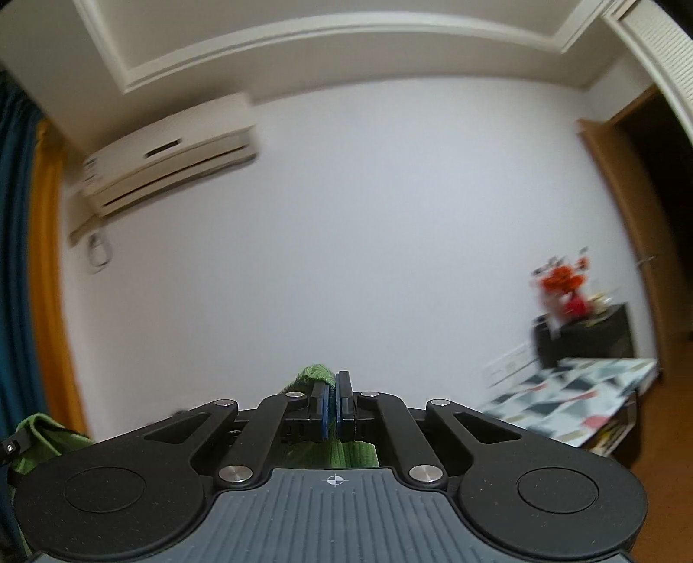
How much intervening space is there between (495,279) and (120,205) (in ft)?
5.392

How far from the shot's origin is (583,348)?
1.136 metres

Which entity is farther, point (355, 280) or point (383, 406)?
point (355, 280)

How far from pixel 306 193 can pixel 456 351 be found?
2.860ft

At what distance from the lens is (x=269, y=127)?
4.160ft

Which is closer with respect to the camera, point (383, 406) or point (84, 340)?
point (383, 406)

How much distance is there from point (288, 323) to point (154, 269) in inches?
23.19

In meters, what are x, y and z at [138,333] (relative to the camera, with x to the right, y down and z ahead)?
(-0.763, 0.121, 1.148)

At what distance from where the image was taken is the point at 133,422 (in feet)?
3.620

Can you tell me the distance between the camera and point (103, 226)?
1.184m

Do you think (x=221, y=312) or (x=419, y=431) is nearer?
(x=419, y=431)

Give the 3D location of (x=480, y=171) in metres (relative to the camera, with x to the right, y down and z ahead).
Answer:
(0.688, -0.601, 1.299)

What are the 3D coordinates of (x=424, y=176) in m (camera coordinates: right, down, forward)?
(0.399, -0.538, 1.279)

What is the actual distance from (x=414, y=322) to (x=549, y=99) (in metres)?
1.721

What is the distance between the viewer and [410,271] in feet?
4.073

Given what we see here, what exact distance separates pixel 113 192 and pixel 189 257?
47.1 cm

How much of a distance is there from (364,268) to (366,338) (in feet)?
0.855

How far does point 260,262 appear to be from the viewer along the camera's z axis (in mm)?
1204

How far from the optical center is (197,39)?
36.26 inches

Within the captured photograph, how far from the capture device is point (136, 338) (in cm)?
114.5

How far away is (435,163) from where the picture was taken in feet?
4.230
